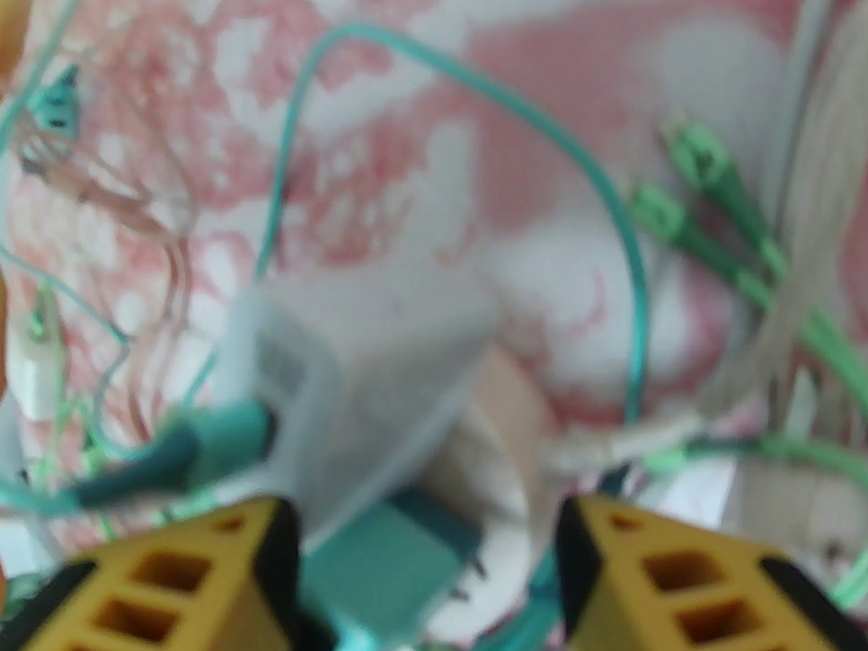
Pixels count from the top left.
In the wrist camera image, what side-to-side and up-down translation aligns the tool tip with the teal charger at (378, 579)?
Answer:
13 millimeters left and 31 millimeters down
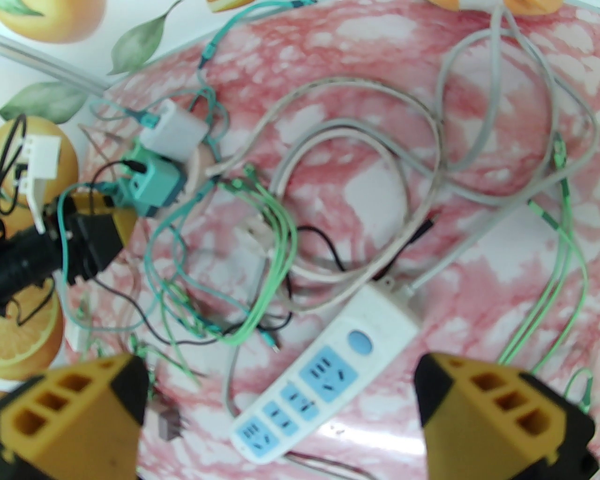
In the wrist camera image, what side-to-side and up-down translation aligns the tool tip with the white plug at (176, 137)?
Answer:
103 millimeters left and 33 millimeters up
